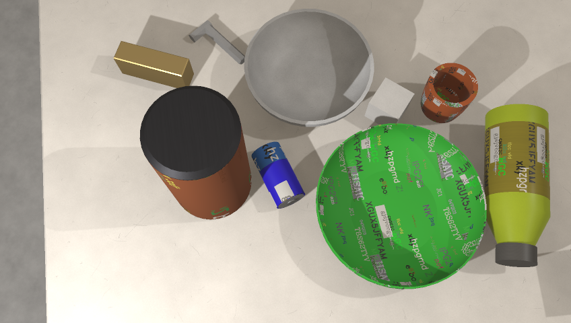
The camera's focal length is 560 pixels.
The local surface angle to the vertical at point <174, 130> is 90°.
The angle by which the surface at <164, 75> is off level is 90°.
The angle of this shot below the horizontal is 71°.
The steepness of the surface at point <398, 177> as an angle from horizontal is 0°.
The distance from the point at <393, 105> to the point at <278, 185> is 5in.
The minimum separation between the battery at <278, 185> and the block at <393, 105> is 3in.
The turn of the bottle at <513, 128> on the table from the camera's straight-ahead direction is 8°.
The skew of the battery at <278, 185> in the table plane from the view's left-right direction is 64°.
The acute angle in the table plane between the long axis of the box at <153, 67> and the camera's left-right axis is 16°.
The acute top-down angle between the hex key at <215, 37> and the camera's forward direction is 45°.
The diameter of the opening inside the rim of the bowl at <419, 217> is 5in.
